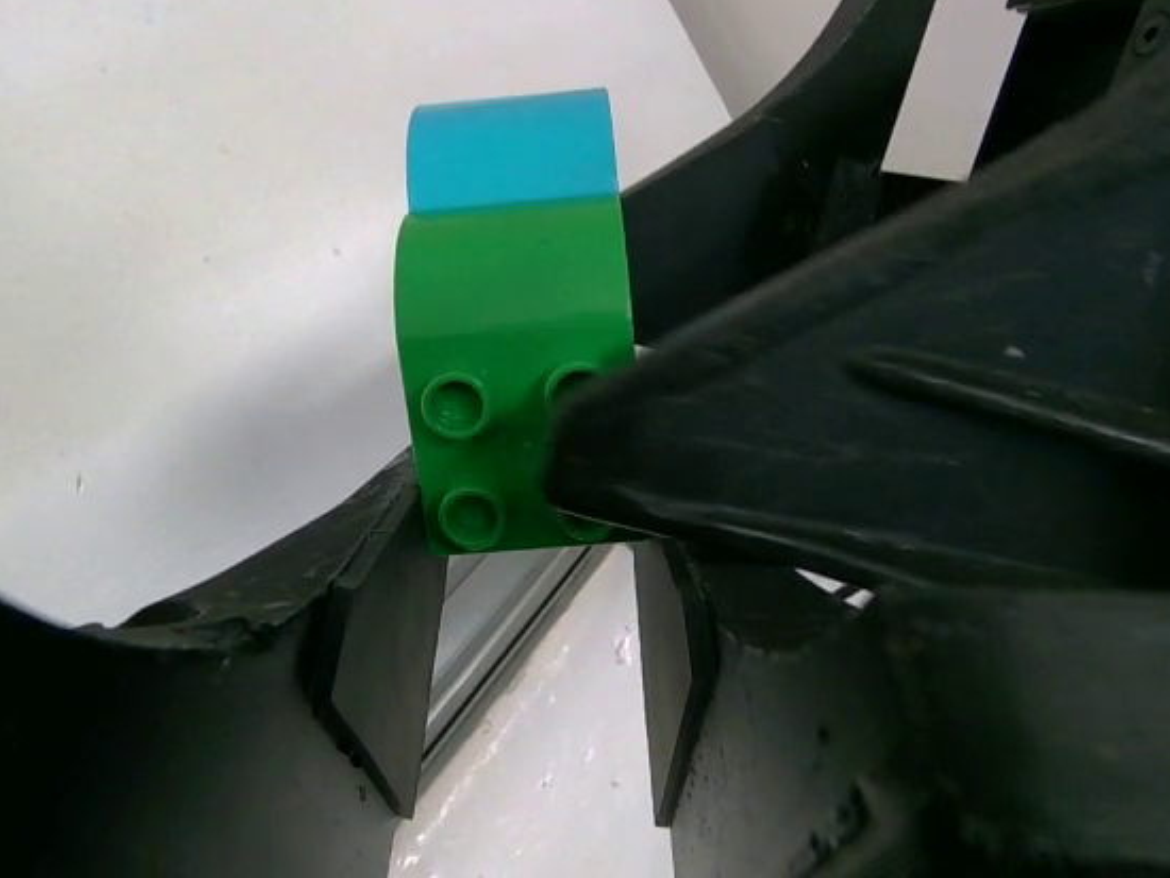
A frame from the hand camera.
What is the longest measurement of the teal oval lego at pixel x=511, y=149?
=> 3.1 cm
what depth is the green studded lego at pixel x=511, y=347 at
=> 11.0 cm
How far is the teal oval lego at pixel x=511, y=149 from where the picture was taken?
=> 12.4 cm
